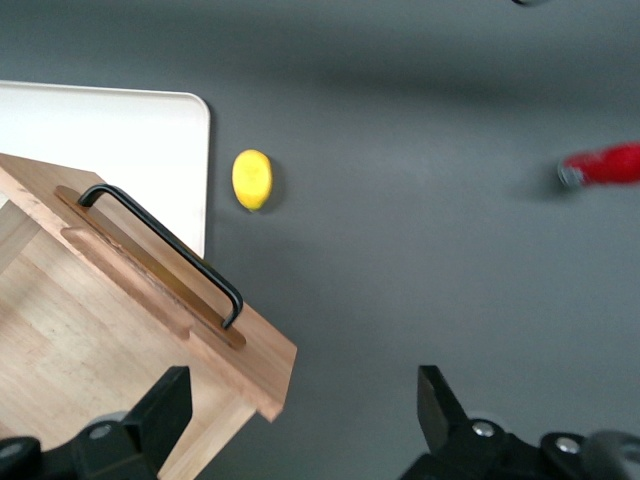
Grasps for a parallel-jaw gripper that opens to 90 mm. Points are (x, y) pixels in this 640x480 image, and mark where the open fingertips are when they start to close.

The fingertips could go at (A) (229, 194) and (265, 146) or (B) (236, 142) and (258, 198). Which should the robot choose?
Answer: A

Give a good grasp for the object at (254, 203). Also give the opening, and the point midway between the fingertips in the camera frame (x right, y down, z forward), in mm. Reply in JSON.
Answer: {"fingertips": [[230, 181], [280, 181]], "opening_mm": 73, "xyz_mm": [-103, -87, 569]}

